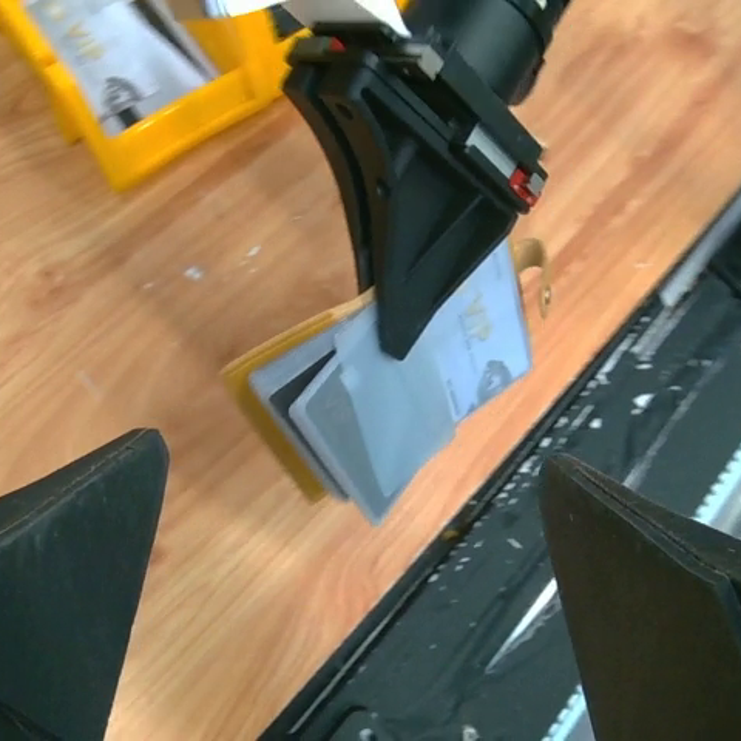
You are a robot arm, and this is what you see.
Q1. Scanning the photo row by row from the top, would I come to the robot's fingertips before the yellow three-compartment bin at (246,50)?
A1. No.

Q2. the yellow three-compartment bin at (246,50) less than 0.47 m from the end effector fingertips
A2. Yes.

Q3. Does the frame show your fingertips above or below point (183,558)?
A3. Above.

